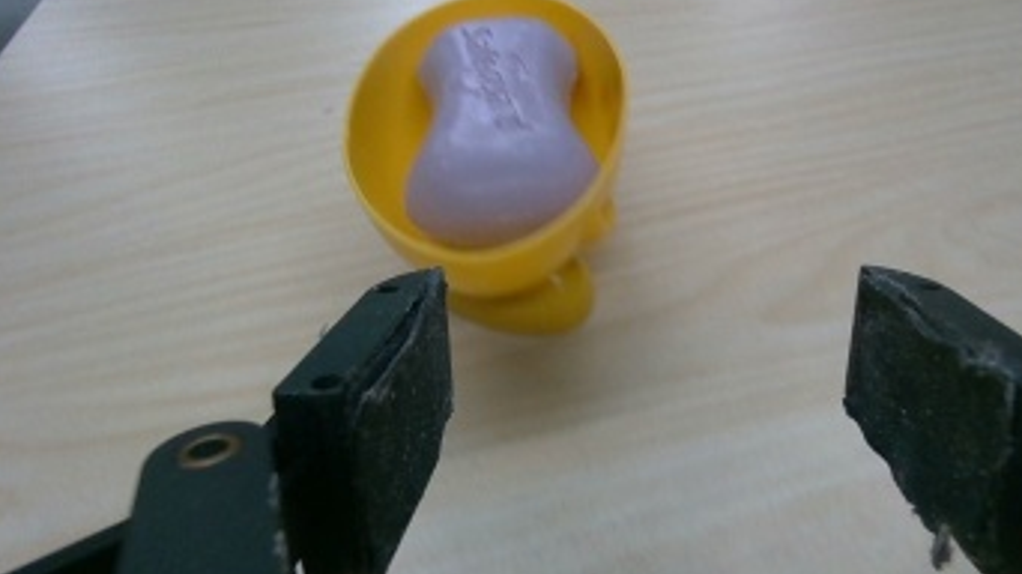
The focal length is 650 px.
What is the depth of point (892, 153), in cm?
25.6
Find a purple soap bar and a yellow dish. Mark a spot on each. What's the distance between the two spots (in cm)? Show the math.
Purple soap bar: at (506, 165), depth ≈ 15.7 cm
Yellow dish: at (518, 285), depth ≈ 15.6 cm
Gap across the image ≈ 2.9 cm
Depth gap = 15.7 - 15.6 = 0.1 cm
Straight-line distance = √(gap across the image² + depth gap²) = √(2.9² + 0.1²) = 2.9 cm
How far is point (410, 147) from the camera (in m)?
0.190
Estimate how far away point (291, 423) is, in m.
0.067
